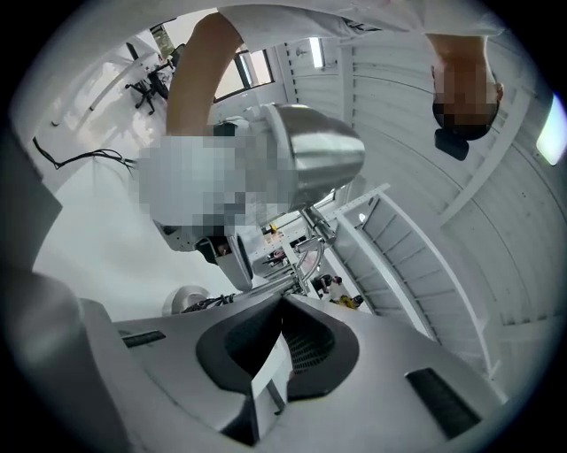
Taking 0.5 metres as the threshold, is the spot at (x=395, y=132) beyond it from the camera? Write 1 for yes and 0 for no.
1
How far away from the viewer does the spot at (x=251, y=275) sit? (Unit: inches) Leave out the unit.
8
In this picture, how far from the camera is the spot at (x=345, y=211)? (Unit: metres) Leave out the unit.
0.85
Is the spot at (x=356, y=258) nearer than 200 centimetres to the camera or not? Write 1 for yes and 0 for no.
1
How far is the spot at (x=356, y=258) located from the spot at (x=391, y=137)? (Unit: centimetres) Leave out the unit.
169
